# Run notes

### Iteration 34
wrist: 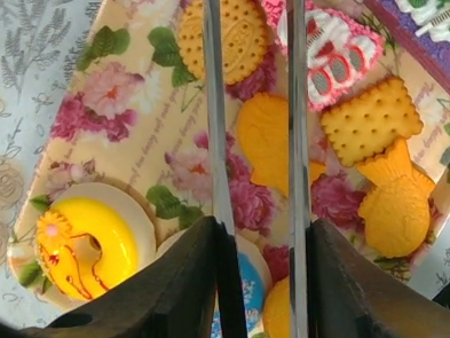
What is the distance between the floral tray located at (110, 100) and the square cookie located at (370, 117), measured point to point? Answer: Approximately 14.6 cm.

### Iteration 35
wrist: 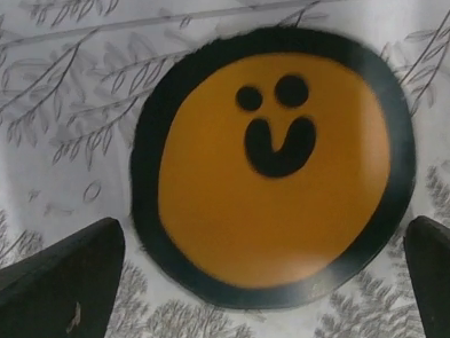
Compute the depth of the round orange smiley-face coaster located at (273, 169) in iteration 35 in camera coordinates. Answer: Approximately 14.8 cm.
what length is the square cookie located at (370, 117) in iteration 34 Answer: Approximately 4.7 cm.
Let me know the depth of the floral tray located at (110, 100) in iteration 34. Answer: Approximately 28.3 cm.
